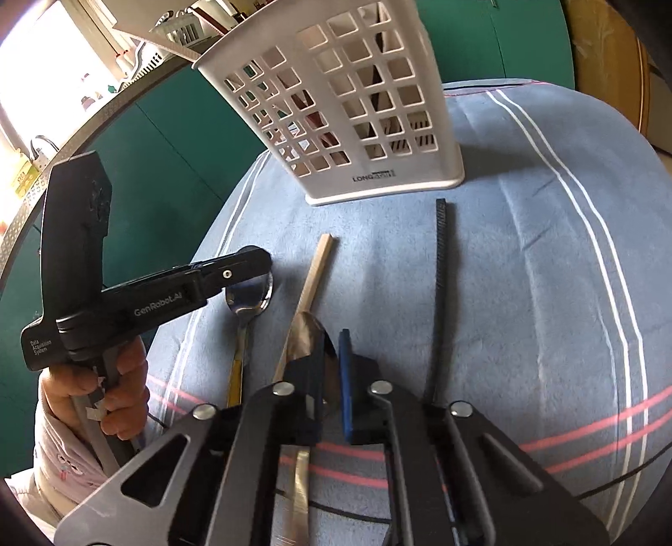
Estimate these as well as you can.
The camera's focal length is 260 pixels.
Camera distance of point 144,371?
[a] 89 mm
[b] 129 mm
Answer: [b]
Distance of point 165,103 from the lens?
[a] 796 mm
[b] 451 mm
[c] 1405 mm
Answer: [b]
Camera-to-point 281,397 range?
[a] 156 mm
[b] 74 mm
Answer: [b]
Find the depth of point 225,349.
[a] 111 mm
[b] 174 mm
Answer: [b]
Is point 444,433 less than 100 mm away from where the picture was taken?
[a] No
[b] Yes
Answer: [b]
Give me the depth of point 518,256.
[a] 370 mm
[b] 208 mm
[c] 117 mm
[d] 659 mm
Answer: [c]
